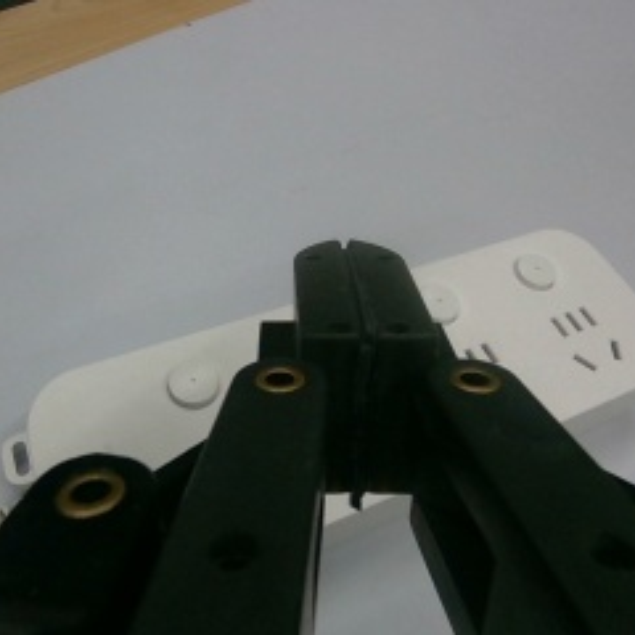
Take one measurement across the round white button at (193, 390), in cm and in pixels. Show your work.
Actual size ~ 1.3 cm
Endpoints: (193, 363), (193, 408)
Apparent size = 408 - 363 = 45 px
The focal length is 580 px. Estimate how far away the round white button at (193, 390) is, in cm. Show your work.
Distance from the camera = focal length * actual size / apparent size = 580 * 1.3 / 45 = 16.8 cm
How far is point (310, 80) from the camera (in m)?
0.313
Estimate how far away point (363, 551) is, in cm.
17.7
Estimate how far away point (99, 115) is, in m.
0.280
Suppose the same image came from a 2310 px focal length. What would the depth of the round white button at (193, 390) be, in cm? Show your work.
Distance from the camera = focal length * actual size / apparent size = 2310 * 1.3 / 45 = 66.7 cm
